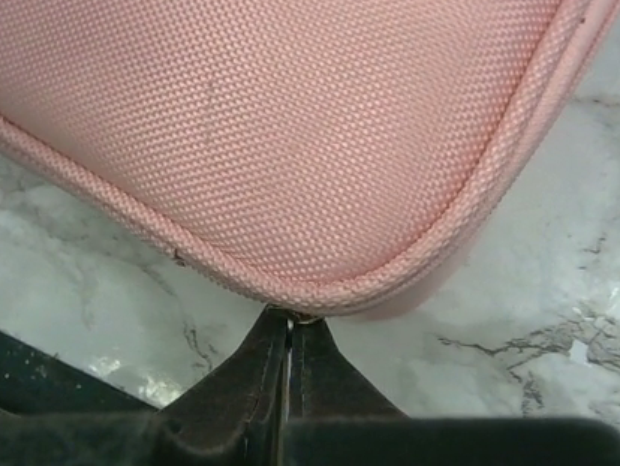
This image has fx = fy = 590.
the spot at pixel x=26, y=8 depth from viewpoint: 0.135 m
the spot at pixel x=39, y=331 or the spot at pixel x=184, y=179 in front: the spot at pixel x=184, y=179
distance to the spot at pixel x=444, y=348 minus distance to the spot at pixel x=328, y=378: 0.101 m
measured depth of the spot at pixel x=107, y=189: 0.126 m
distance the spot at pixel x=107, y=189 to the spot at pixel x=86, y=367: 0.118 m
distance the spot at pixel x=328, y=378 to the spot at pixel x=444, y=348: 0.110 m
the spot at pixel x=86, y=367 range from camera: 0.220 m
